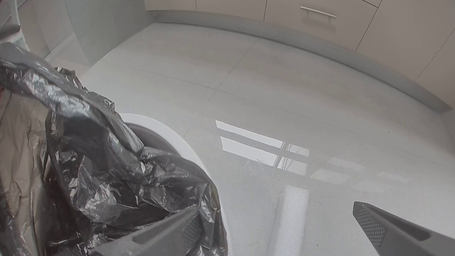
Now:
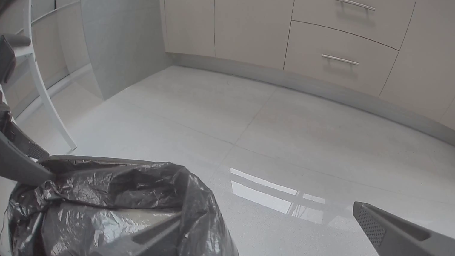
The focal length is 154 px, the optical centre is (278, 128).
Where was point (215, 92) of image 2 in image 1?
[197, 44]
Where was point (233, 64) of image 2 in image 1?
[214, 17]
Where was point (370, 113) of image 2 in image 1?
[348, 66]
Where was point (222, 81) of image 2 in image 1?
[204, 34]
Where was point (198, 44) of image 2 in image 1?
out of view
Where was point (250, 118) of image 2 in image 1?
[231, 67]
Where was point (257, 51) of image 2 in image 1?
[237, 3]
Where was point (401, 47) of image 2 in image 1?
[380, 5]
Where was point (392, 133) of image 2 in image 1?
[366, 86]
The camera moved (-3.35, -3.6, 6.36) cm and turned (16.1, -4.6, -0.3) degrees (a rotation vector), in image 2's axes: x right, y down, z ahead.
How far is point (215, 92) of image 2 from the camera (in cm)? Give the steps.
In image 1: (197, 44)
Lens distortion: too large to triangulate
Depth by eye ≈ 67.5 cm
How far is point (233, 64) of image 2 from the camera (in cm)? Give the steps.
In image 1: (214, 17)
Lens distortion: too large to triangulate
Depth by eye ≈ 77.6 cm
